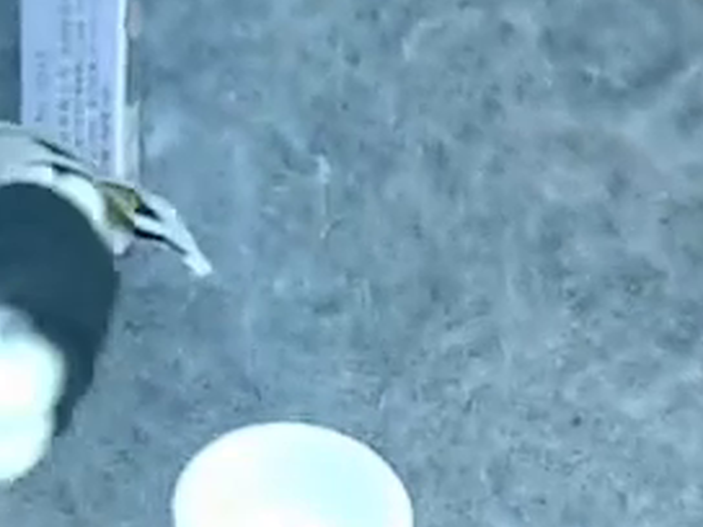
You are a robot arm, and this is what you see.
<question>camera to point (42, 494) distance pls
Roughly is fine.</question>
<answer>22 cm</answer>
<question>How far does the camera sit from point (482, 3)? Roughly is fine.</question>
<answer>19 cm</answer>
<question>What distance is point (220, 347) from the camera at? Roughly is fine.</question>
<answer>21 cm</answer>
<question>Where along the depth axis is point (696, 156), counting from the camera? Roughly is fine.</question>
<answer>20 cm</answer>
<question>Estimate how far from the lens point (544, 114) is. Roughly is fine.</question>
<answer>20 cm</answer>
